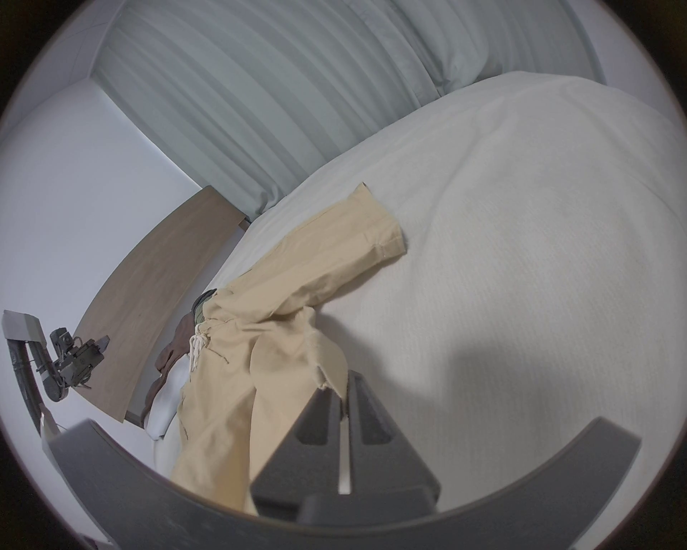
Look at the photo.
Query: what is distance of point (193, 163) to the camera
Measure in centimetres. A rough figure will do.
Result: 96
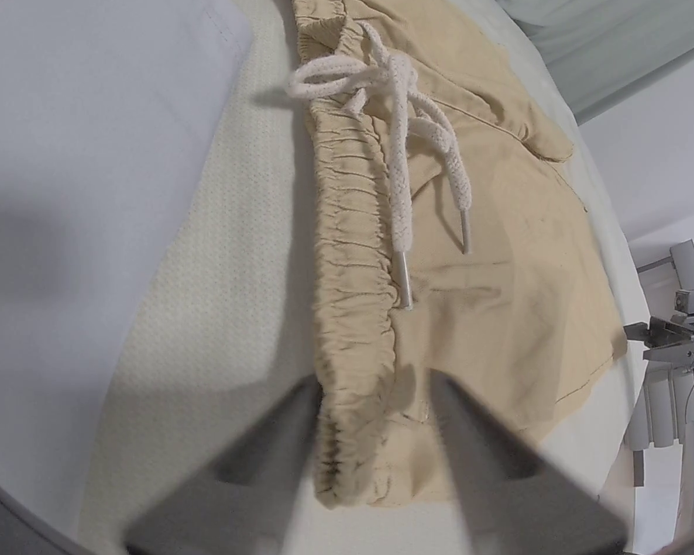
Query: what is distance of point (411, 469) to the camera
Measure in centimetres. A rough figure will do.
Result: 9
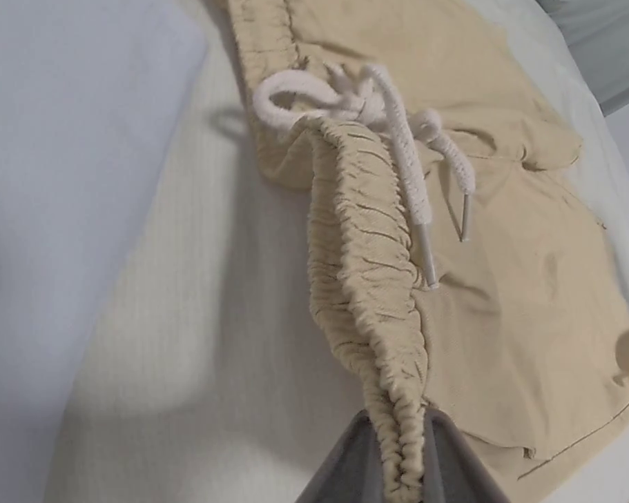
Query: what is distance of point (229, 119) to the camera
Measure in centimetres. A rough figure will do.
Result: 15
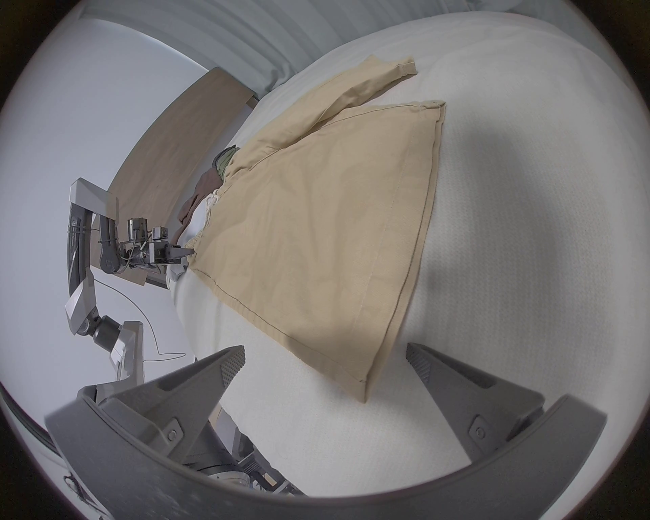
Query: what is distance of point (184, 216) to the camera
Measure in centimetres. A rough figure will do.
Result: 52
